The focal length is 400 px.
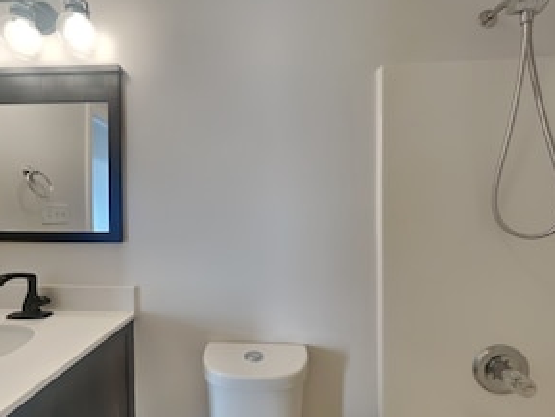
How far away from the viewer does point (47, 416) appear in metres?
0.91

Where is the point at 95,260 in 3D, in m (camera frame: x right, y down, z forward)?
(-0.70, 0.20, 1.49)

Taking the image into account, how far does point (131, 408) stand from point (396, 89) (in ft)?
4.90

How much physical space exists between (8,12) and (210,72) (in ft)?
2.63

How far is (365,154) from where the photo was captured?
1477 mm

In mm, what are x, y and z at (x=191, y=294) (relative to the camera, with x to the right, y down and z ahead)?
(-335, 331, 1492)

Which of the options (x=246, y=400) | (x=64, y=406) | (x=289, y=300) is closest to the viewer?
(x=64, y=406)

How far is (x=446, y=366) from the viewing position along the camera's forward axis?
1.37m

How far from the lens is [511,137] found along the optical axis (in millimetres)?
1369

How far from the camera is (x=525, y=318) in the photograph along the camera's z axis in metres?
1.36

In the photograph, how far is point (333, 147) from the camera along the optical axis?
1482 millimetres

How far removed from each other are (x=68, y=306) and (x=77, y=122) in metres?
0.70

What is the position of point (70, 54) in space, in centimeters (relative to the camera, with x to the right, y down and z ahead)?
(-79, -57, 150)

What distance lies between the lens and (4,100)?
149 centimetres

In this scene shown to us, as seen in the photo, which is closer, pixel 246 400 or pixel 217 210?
pixel 246 400

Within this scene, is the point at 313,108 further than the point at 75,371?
Yes

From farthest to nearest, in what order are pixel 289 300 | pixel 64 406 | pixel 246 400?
pixel 289 300, pixel 246 400, pixel 64 406

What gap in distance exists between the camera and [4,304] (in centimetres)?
148

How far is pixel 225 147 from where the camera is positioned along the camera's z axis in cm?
149

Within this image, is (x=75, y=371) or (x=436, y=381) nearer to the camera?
(x=75, y=371)

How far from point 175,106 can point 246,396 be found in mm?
1047

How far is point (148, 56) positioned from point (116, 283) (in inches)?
33.9

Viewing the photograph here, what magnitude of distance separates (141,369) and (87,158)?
0.83 meters
